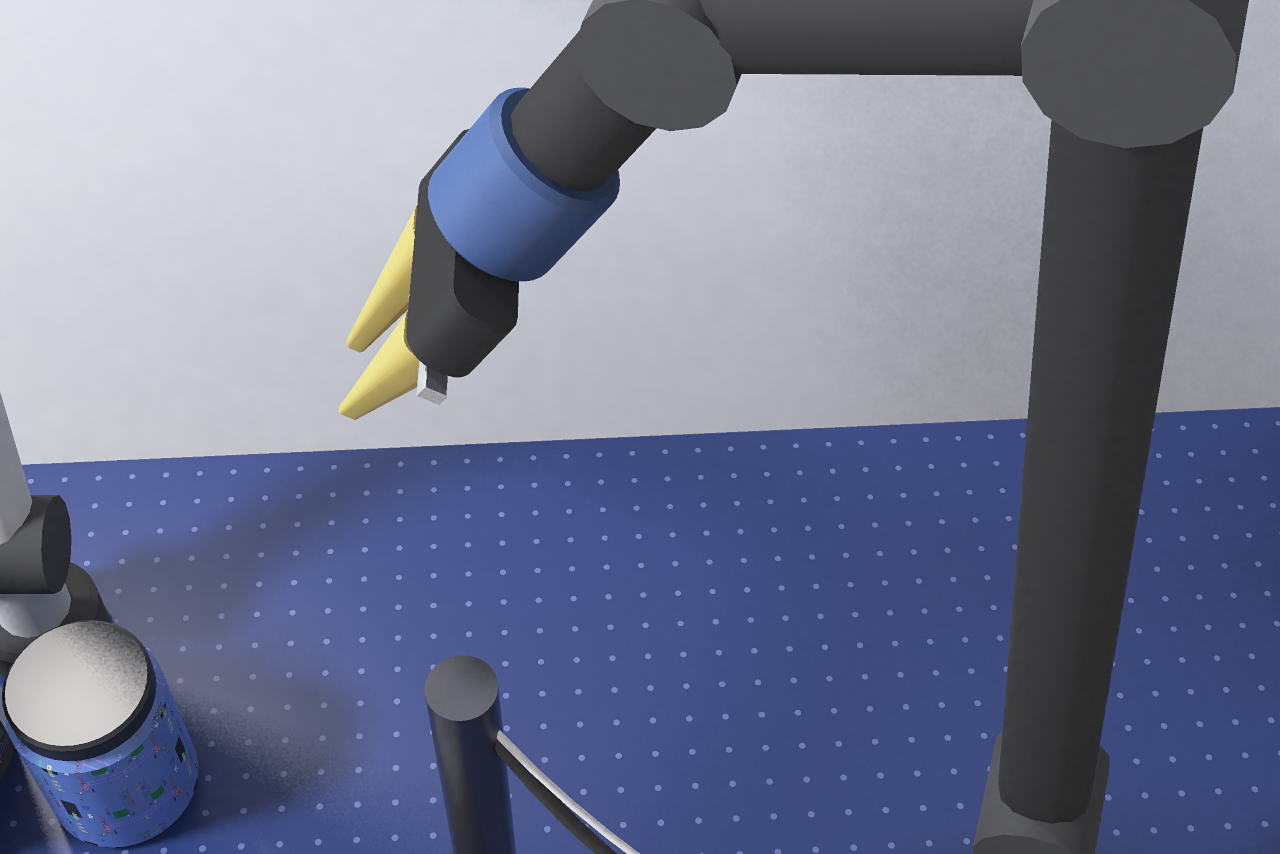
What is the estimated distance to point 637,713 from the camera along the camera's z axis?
1.034 metres

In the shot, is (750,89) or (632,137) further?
(750,89)

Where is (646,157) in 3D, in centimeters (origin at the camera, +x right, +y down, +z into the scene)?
(0.5, -20.6, 138.1)

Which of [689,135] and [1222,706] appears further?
[689,135]

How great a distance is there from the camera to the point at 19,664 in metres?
0.915

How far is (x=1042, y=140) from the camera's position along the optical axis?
139.5 centimetres

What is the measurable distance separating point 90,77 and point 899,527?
0.653 meters

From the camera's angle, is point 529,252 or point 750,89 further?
point 750,89

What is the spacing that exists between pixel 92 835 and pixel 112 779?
6.7 cm

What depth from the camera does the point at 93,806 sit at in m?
0.933

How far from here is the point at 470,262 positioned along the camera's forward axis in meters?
0.630

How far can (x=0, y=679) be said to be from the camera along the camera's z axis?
1.041m

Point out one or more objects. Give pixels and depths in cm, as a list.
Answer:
- jar (100, 733): 89.3 cm

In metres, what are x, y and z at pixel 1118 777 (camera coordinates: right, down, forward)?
(0.269, 0.197, 1.014)

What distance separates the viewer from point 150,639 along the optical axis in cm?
105.8

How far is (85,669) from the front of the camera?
914mm

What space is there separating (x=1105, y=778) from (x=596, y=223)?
74.2 centimetres

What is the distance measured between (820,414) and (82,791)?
89.3 centimetres
